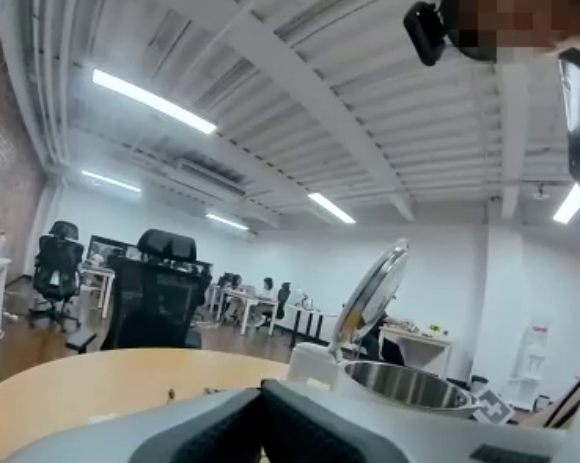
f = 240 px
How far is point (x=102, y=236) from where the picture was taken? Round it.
385 centimeters from the camera.

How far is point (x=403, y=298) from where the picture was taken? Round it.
375 centimeters from the camera.

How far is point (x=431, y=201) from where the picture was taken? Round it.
387 centimeters from the camera.

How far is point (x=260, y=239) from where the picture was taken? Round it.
557 centimeters from the camera.

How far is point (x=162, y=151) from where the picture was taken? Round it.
357 centimeters from the camera.

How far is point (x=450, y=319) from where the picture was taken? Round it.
323 centimeters from the camera.

